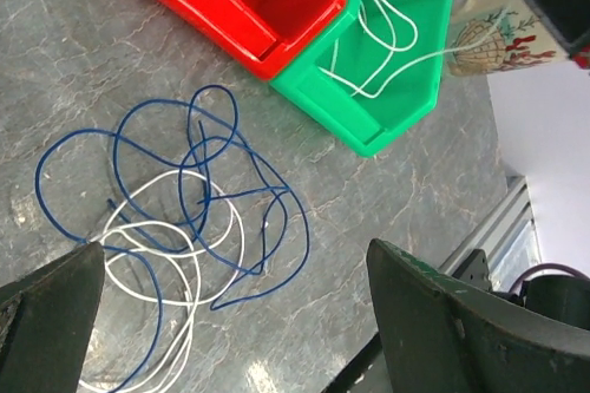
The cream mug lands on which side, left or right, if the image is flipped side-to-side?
Left.
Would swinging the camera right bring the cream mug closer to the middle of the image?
Yes.
